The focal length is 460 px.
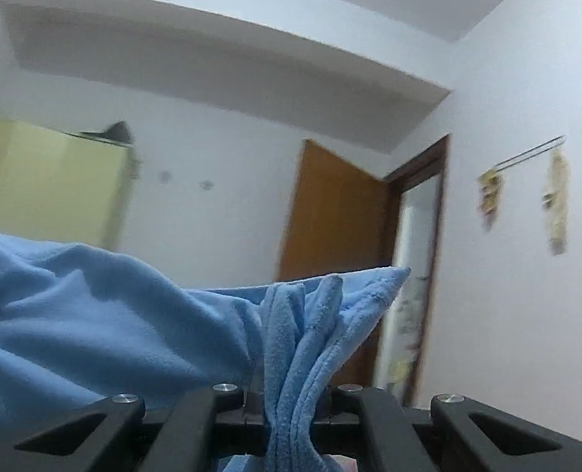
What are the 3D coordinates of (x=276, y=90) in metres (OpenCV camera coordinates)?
(-0.097, -0.981, 3.006)

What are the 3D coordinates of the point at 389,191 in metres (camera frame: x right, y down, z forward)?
(0.655, -0.299, 3.029)

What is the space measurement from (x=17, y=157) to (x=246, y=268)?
149.4cm

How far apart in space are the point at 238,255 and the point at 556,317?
1.902m

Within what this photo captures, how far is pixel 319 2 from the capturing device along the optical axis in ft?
7.450

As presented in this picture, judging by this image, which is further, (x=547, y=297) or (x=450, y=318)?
(x=450, y=318)

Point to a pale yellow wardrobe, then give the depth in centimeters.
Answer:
(39, 179), 218.9 centimeters

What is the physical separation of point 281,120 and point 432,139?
3.330 ft

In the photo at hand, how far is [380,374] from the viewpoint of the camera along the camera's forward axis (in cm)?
279.1

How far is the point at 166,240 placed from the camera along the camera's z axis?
8.929 ft

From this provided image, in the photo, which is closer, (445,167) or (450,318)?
(450,318)

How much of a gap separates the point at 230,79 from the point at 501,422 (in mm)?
3108

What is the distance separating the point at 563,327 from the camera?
126.3 cm

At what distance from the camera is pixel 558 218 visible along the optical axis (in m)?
1.394

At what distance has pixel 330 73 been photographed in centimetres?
299.3

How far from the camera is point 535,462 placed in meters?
0.062

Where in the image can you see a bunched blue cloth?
(58, 327)

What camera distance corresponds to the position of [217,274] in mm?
2739

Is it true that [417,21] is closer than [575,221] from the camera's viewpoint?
No
